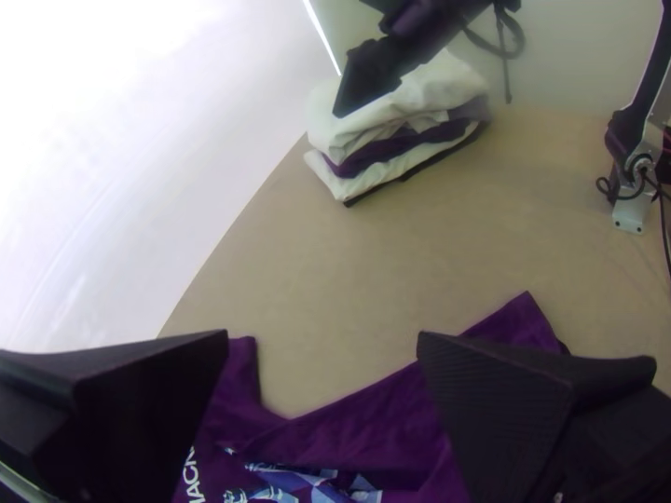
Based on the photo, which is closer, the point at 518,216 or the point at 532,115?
the point at 518,216

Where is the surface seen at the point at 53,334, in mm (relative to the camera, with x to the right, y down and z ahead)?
(-520, 153, 409)

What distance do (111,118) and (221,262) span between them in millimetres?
357

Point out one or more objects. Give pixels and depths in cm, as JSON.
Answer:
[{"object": "shirt", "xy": [362, 410], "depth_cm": 31.3}]

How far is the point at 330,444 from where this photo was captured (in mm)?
286

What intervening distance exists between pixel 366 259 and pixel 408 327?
12.2cm

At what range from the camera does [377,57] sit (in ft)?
0.791

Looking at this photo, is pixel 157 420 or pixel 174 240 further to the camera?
pixel 174 240

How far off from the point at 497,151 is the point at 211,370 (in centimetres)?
55.1

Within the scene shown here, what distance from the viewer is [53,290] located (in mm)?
408

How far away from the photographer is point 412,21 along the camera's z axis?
222 millimetres

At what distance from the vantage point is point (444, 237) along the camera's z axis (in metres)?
0.423

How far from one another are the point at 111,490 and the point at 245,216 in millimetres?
605

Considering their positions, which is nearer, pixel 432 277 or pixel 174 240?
pixel 432 277

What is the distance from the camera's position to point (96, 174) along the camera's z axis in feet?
1.497

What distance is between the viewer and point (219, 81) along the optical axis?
636mm

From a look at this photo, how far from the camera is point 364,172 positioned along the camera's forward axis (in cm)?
50.0

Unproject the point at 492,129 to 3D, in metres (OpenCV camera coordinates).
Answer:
(0.300, -0.233, 0.528)
